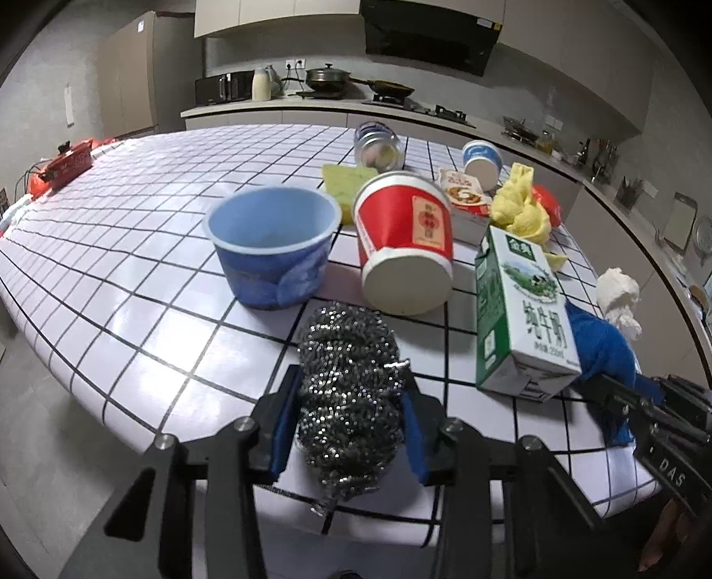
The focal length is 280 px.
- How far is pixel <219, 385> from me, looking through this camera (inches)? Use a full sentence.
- The estimated depth of pixel <219, 385> from the camera is 4.6 inches.
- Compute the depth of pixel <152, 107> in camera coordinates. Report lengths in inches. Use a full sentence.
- Pixel <152, 107> lies at roughly 44.7 inches from the camera.
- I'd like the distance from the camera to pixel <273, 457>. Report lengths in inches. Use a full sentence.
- The z-distance from the camera to pixel <273, 457> is 2.4 inches.
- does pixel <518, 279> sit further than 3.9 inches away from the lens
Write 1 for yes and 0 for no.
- 1
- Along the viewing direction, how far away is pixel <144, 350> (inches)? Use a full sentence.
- Pixel <144, 350> appears at a camera distance of 4.8 inches.
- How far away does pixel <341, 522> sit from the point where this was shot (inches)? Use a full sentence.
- Relative to the camera, pixel <341, 522> sits at a depth of 3.1 inches.
